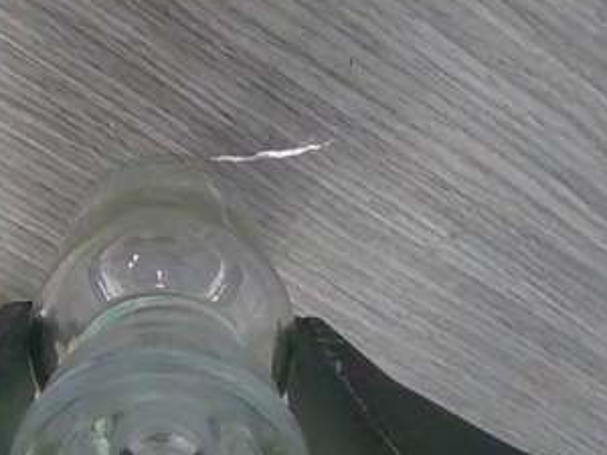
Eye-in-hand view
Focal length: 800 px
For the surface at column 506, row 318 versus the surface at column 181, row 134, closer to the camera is the surface at column 181, row 134.
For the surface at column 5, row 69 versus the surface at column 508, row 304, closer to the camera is the surface at column 5, row 69.
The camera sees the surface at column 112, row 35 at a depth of 6.4 inches.
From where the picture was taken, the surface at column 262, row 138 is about 6.9 inches away.
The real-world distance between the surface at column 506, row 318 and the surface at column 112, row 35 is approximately 4.5 inches.
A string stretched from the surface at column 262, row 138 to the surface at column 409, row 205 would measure 1.5 inches.
